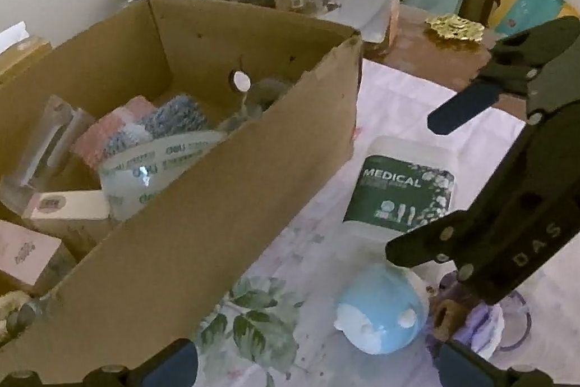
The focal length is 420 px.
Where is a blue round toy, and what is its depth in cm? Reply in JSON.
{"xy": [379, 311], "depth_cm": 19.9}
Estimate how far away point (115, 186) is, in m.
0.203
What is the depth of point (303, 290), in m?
0.251
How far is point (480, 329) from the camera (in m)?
0.198
